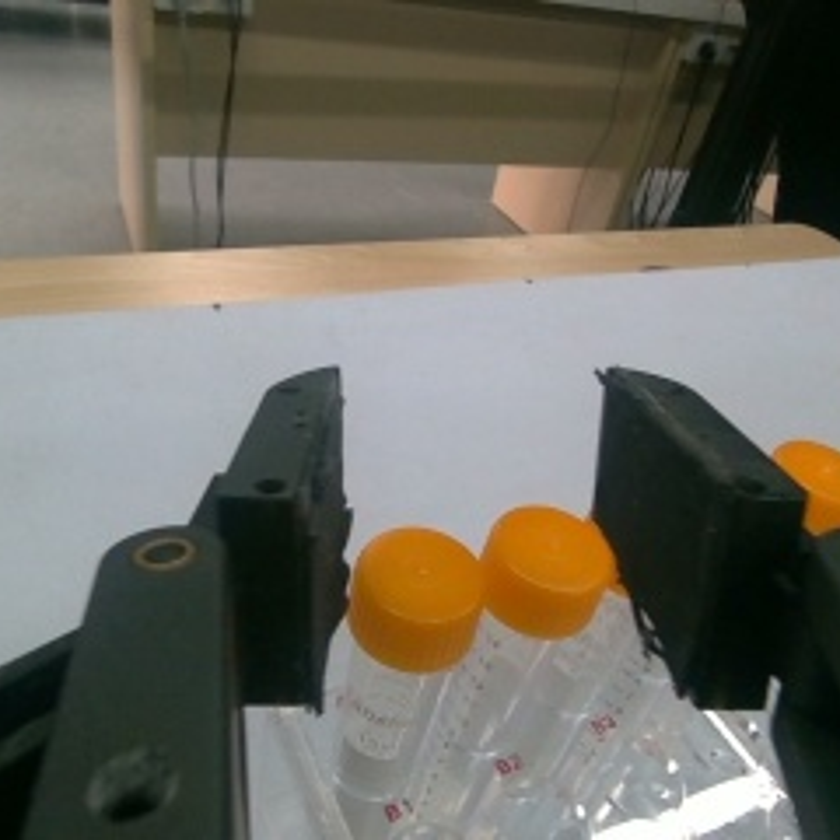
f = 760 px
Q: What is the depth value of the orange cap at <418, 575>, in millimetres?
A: 117 mm
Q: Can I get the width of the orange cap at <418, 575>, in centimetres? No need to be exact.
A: 2 cm
